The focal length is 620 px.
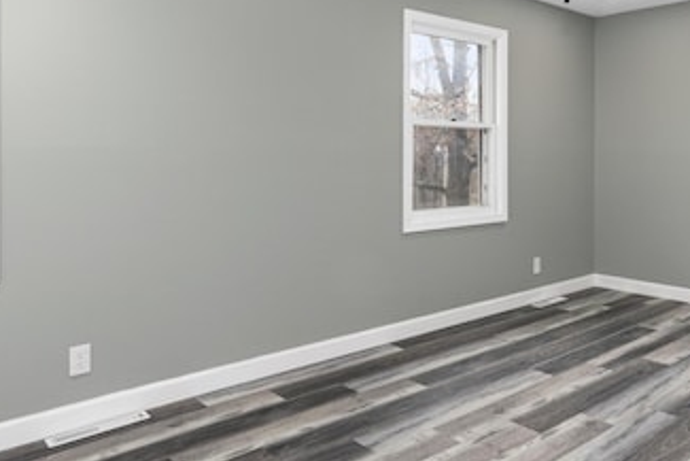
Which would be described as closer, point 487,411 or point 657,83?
point 487,411

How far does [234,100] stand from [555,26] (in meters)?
3.07

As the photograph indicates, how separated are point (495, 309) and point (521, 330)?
48 centimetres

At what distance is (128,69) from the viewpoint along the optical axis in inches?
124

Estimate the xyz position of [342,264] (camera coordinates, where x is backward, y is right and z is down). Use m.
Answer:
(-3.97, 0.01, 0.20)

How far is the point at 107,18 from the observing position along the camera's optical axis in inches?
121

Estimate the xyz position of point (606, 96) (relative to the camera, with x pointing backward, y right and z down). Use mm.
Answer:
(-5306, 2413, -1233)

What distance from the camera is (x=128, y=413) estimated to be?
129 inches

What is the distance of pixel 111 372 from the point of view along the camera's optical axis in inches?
127

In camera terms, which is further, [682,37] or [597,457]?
[682,37]

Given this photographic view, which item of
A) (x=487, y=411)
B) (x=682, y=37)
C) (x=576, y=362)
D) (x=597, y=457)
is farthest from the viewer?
(x=682, y=37)

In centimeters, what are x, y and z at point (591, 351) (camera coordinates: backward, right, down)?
(-380, 158, 77)

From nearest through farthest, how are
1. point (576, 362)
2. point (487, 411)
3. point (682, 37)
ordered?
point (487, 411) → point (576, 362) → point (682, 37)

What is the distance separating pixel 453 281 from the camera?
4.55 m

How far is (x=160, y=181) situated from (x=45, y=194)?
1.62ft

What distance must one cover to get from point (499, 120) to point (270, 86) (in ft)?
6.66

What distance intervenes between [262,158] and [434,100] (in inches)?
60.6

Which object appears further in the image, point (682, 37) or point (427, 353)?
point (682, 37)

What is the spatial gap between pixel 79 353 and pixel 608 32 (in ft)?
15.7

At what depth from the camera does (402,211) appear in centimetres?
422

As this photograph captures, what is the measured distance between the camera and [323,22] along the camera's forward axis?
3726 millimetres

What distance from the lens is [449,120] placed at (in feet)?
15.0

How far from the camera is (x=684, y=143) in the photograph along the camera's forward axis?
4786 mm
